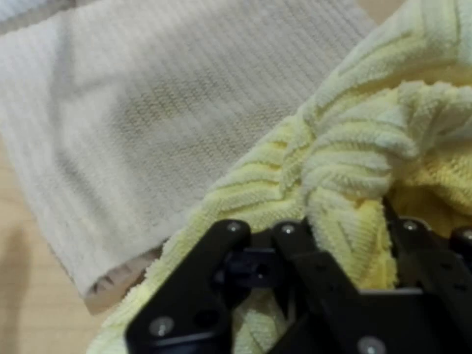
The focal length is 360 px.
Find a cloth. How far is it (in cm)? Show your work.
Pixel: (139, 89)
Opposite edges: (18, 177), (370, 30)
Size in pixels = sqrt((370 - 18)^2 + (177 - 30)^2) = 381 px
Actual size ≈ 21.9 cm
Depth = focal length * actual size / size in pixels = 360 * 21.9 / 381 = 20.7 cm
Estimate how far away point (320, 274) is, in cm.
9.2
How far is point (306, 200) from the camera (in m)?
0.132
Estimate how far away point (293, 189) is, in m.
0.150
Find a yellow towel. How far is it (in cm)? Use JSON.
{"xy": [447, 122], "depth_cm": 13.3}
